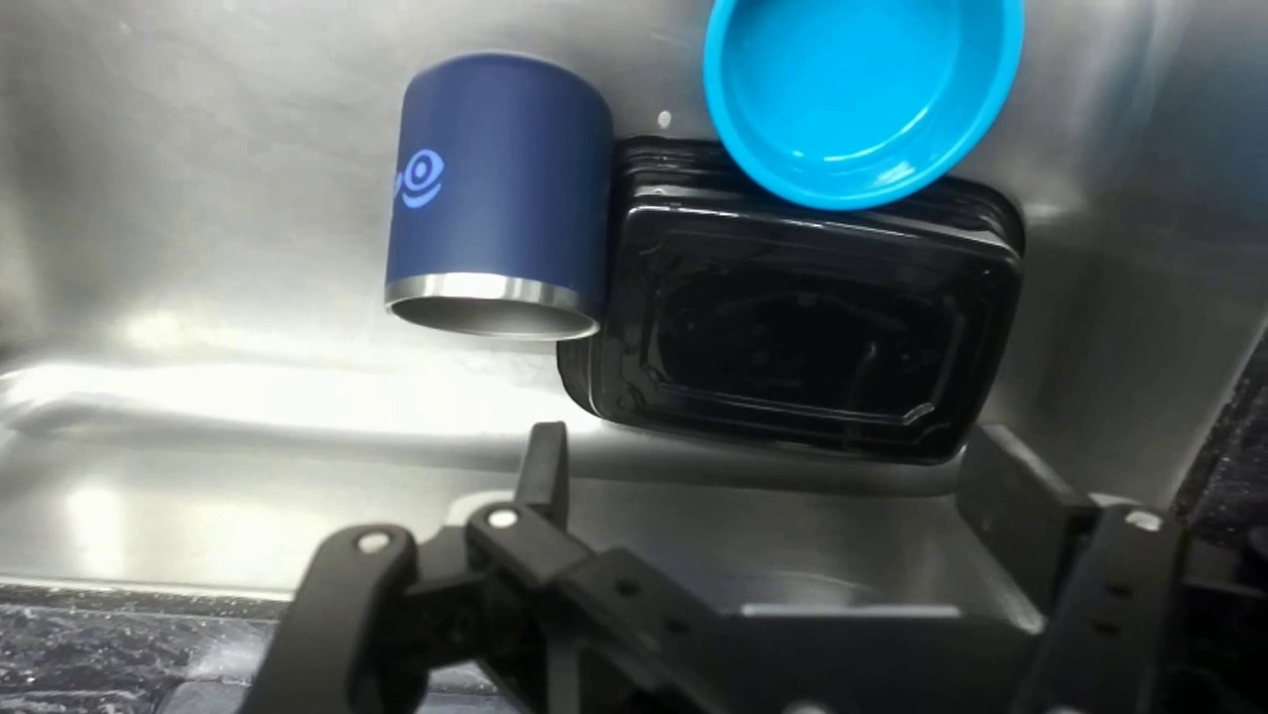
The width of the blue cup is 3.2 inches.
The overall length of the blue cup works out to 4.8 inches.
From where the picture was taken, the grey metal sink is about 14.0 inches away.
